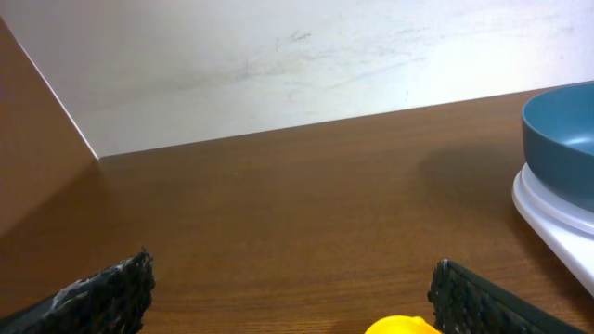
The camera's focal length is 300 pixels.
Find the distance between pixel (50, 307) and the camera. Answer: 6.1 centimeters
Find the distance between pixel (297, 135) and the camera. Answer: 58.7 centimeters
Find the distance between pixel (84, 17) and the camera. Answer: 53.8 centimeters
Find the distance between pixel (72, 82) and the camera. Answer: 60.4 centimeters
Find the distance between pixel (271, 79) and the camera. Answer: 57.9 centimeters
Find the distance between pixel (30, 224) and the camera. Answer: 49.5 centimeters
